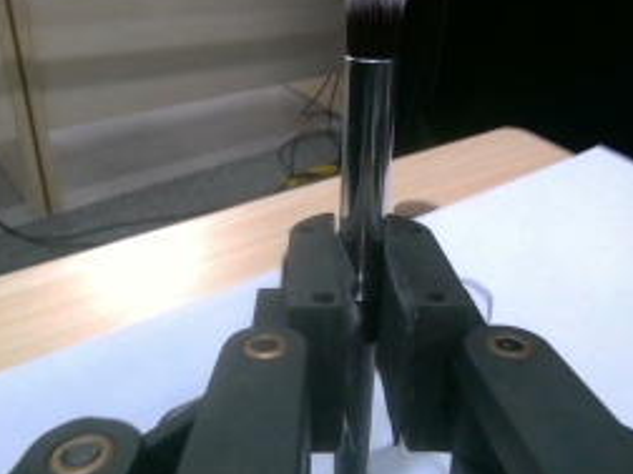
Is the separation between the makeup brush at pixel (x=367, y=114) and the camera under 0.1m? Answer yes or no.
Yes.
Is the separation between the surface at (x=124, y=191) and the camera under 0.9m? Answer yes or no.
No.
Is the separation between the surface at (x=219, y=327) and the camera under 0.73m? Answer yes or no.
Yes.
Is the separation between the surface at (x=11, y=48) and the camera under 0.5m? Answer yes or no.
No.
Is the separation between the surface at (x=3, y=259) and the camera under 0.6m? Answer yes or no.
No.
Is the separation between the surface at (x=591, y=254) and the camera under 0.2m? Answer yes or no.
No.
